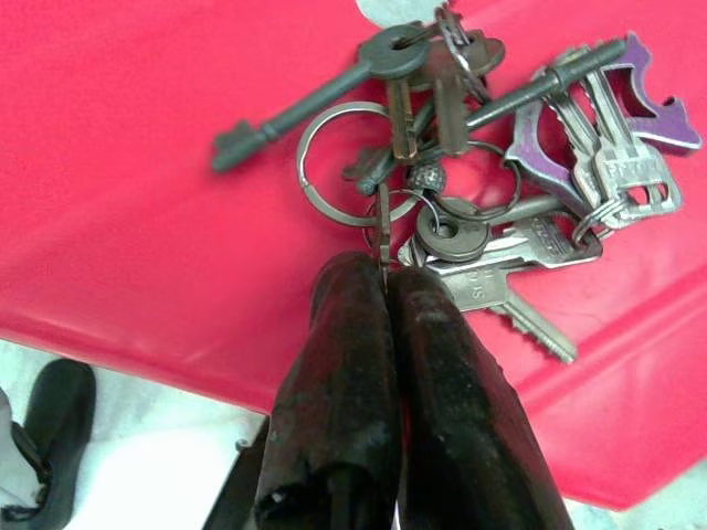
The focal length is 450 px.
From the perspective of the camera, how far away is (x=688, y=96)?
4.87 inches

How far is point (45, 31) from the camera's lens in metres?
0.106

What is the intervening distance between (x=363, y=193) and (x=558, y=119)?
2.13 inches

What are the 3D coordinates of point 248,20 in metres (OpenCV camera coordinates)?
(-0.025, -0.060, 0.111)

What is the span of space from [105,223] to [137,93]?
0.106 ft

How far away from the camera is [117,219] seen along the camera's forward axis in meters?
0.108

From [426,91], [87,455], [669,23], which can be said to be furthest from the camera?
[87,455]

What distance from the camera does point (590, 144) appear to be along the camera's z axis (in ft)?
0.363

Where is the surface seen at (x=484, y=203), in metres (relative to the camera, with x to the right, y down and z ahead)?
(0.035, -0.014, 0.117)

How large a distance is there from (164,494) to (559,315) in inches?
20.59

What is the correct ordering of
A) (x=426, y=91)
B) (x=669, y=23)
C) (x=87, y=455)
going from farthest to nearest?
(x=87, y=455) > (x=669, y=23) > (x=426, y=91)

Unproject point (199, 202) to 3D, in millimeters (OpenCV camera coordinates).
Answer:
(-37, -13, 109)

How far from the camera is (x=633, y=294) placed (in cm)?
12.4

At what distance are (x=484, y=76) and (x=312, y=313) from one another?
2.92 inches

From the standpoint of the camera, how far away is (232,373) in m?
0.112

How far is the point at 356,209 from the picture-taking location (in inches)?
4.33

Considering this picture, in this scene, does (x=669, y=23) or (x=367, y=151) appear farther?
(x=669, y=23)

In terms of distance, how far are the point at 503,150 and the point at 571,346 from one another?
0.183 feet

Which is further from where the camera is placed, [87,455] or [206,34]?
[87,455]

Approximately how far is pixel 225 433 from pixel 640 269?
490mm

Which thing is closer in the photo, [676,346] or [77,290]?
[77,290]

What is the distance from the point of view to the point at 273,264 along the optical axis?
0.110 m

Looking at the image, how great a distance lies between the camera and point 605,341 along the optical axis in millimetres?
123
